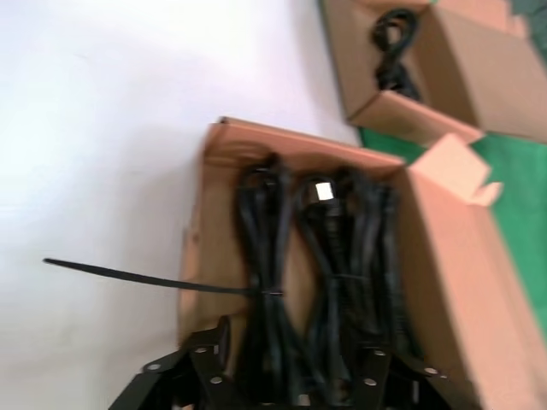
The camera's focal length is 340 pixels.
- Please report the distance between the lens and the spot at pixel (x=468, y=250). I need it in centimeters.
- 33.9 cm
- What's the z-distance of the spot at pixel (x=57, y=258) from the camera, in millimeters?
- 185 mm
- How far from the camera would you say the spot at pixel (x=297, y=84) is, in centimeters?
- 35.5 cm
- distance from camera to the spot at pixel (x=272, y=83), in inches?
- 13.2 in
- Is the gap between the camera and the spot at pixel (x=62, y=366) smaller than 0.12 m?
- no
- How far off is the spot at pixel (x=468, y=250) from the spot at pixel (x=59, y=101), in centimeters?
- 37.8 cm
